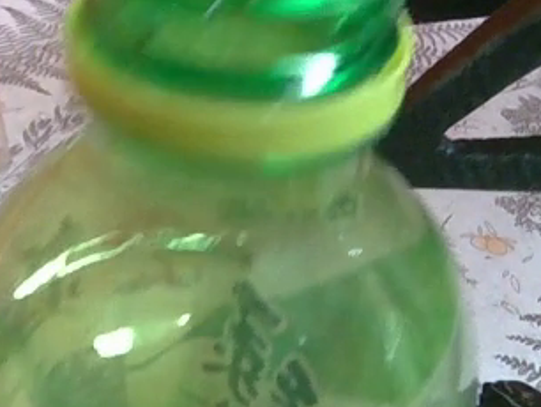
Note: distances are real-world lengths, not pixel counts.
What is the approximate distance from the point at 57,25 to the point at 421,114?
1.165ft

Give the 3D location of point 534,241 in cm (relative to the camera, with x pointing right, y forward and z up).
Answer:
(12.3, 34.2, -1.7)

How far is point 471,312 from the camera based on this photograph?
30.7 centimetres

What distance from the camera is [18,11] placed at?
1.457 feet

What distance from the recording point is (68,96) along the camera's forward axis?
38.5 cm

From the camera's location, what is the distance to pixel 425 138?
142mm

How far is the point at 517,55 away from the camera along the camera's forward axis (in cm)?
12.7

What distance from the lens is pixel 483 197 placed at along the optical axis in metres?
0.360

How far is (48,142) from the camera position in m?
0.354

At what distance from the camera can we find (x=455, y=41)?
465 mm

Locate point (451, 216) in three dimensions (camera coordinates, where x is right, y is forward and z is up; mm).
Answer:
(86, 348, -6)

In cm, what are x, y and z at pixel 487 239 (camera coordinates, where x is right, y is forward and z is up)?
(10.0, 33.9, -1.7)

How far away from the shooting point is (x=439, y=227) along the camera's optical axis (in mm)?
340

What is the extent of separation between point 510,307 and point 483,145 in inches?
7.33
